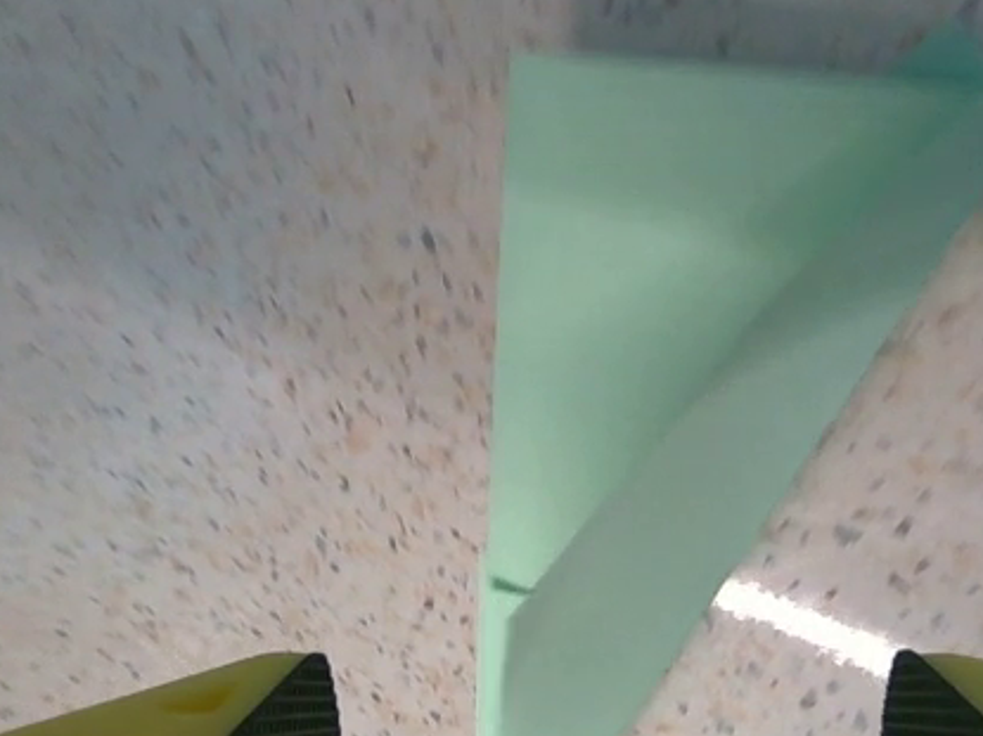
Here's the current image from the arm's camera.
Sideways adjustment for the thin pale mint-green paper sheet located at <723, 233>? Answer in mm. A rough figure will do. Positive means right.
Answer:
20
how far is the thin pale mint-green paper sheet located at <723, 233> off the gripper line vertically in the hand cam
Answer in mm. A rough figure will do. Positive means down.
Answer:
-20
What forward distance along the approach axis separates the fingertips from the thin pale mint-green paper sheet located at <723, 233>? Answer in mm. A rough figure will do.
Answer:
85
